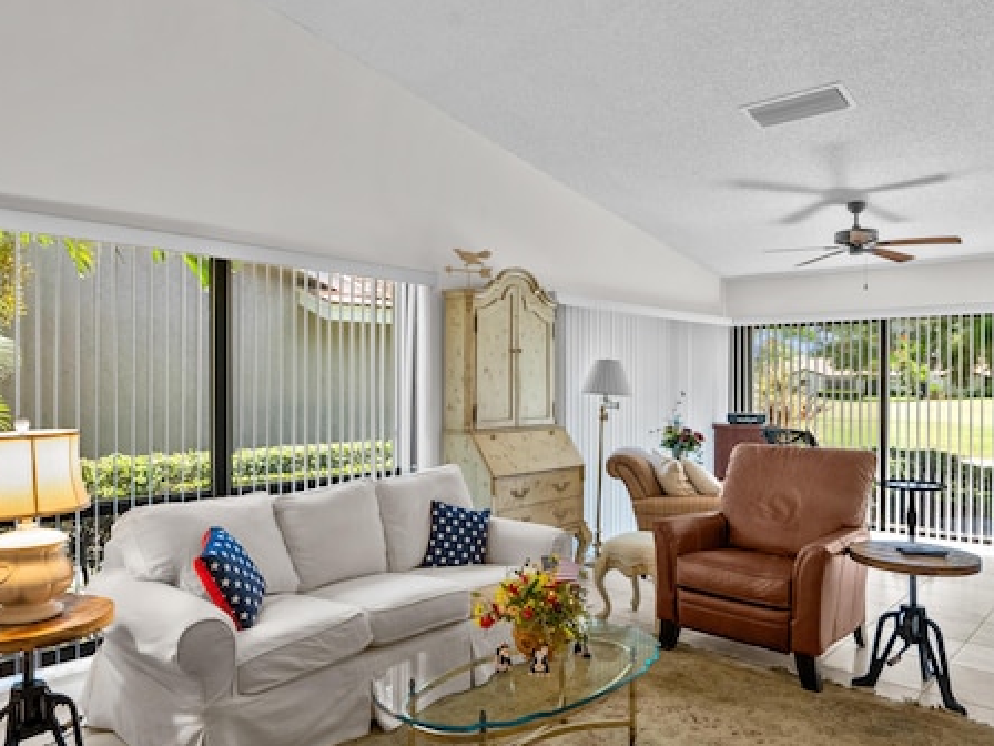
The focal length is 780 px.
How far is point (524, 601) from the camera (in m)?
2.600
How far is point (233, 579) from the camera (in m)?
2.904
